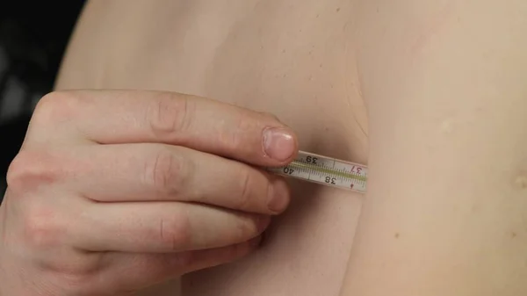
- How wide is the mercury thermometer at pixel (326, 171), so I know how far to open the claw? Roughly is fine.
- 1 centimeter
